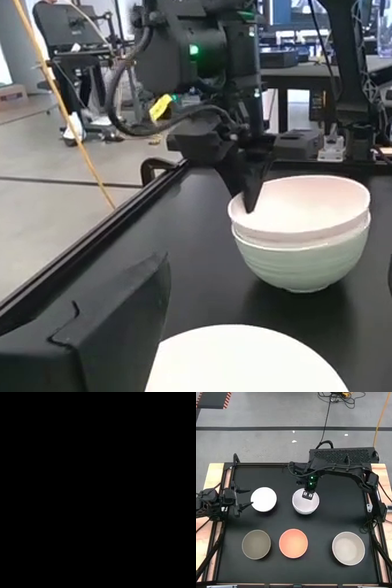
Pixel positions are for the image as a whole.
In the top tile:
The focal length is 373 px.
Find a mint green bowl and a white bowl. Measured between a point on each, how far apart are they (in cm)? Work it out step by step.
Mint green bowl: at (302, 260), depth ≈ 35.7 cm
White bowl: at (302, 203), depth ≈ 46.8 cm
Offset in the image plane ≈ 5.7 cm
Depth offset = 46.8 - 35.7 = 11.1 cm
Total distance = √(offset in the image plane² + depth offset²) = √(5.7² + 11.1²) = 12.5 cm
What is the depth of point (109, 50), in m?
4.03
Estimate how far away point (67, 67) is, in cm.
393.0
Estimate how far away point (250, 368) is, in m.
0.27
